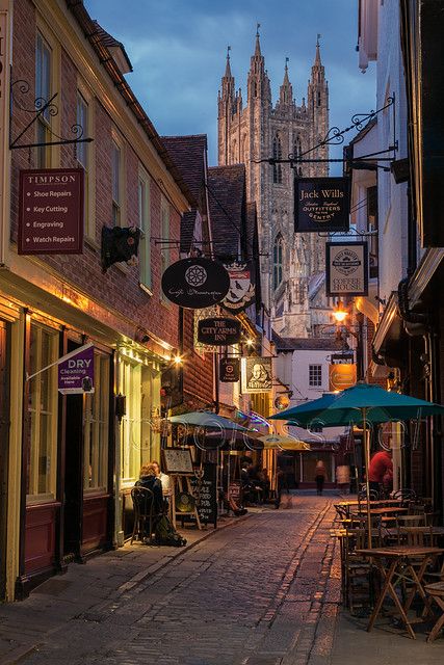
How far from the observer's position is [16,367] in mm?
10836

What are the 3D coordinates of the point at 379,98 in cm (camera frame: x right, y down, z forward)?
(332, -496, 2269)

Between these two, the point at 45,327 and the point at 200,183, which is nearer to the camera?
the point at 45,327

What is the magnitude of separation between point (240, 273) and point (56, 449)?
1455cm

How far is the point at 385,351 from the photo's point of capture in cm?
1972

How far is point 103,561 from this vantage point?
1406cm

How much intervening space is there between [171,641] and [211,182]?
29757 millimetres

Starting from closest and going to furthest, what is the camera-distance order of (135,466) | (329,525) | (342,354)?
(135,466) → (329,525) → (342,354)

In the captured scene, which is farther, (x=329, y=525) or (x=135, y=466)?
(x=329, y=525)

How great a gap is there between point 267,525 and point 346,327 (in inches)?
785

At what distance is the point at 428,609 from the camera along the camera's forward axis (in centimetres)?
943

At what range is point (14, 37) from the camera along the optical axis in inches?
416

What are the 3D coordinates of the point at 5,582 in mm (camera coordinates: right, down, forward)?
(-2121, 2453, 10516)

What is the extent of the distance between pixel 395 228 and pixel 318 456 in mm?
57645

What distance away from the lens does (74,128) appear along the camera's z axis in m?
12.3

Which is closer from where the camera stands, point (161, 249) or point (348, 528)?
point (348, 528)

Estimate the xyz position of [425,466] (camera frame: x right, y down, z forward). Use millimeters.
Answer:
(2954, 1936, 15539)

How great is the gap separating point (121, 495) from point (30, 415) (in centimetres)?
502

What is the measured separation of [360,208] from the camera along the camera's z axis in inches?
1053

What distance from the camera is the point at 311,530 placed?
22.1 meters

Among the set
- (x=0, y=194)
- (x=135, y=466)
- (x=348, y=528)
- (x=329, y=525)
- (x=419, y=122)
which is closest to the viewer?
(x=419, y=122)

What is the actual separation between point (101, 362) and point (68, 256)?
298cm

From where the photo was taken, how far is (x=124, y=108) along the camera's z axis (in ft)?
51.7
